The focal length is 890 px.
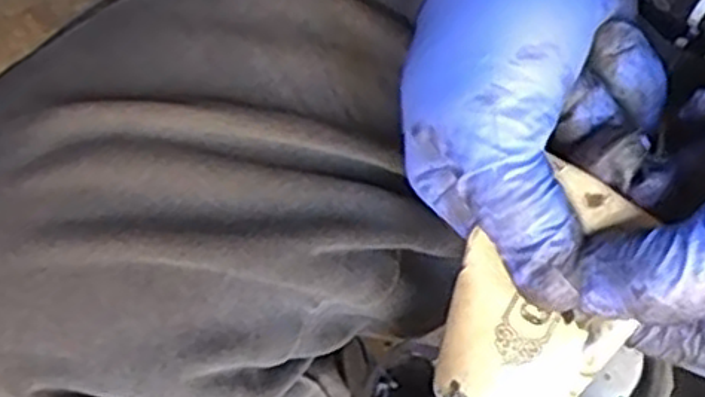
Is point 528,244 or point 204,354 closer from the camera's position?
point 528,244

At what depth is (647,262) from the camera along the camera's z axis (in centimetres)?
24.3

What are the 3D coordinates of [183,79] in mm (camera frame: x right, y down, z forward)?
(-58, -41, 308)

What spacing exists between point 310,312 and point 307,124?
0.249 ft

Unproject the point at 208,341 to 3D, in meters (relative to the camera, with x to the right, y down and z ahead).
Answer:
(-0.050, 0.050, 0.310)

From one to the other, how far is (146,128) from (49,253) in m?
0.051

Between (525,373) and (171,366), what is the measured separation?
4.66 inches

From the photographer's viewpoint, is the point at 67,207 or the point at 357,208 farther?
the point at 357,208

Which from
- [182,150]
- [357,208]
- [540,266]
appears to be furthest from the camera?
[357,208]

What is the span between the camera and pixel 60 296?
10.83 inches

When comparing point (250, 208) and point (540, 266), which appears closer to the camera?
point (540, 266)

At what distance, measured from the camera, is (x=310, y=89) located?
33.0 cm

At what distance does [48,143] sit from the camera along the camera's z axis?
11.24 inches

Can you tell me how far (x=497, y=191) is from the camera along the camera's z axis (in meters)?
0.265

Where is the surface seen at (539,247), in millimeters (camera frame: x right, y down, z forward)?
(55, 15, 264)

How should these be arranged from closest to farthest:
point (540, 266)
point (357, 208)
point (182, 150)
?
point (540, 266), point (182, 150), point (357, 208)

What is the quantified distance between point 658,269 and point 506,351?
0.060 metres

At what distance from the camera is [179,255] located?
285 millimetres

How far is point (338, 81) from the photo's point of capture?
337mm

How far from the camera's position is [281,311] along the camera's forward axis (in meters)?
0.332

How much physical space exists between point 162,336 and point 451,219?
0.345ft

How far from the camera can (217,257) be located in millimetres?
291

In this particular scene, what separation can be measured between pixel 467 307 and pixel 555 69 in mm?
81
